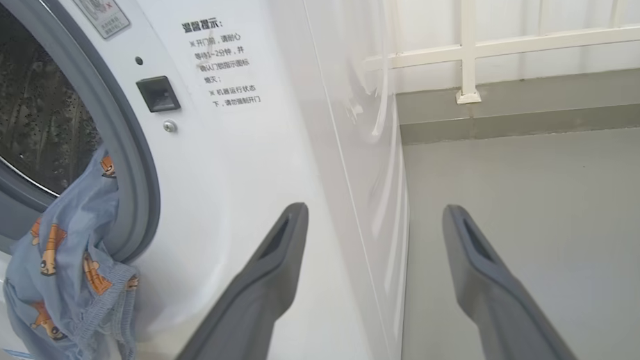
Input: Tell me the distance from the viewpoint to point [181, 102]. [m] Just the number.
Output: 0.220
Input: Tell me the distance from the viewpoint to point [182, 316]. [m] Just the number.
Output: 0.345
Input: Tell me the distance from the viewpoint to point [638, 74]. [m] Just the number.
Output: 0.797
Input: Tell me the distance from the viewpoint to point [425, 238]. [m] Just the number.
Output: 0.655
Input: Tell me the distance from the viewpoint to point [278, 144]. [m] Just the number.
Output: 0.196
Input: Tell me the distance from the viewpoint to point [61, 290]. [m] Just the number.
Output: 0.331
